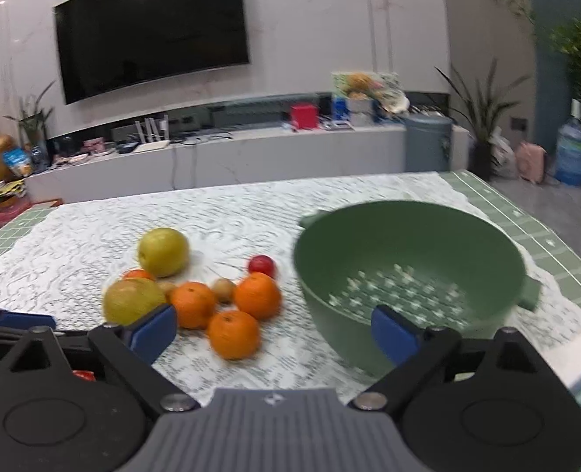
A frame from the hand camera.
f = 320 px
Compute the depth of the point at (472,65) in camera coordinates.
Its depth is about 1.611 m.

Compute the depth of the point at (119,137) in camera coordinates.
Its depth is about 1.799 m.

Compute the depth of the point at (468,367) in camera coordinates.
Its depth is about 0.079 m.

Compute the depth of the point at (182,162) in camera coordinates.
Its depth is about 1.633 m.

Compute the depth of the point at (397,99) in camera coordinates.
Its depth is about 1.674 m.

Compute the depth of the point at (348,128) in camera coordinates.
Its depth is about 1.630 m.

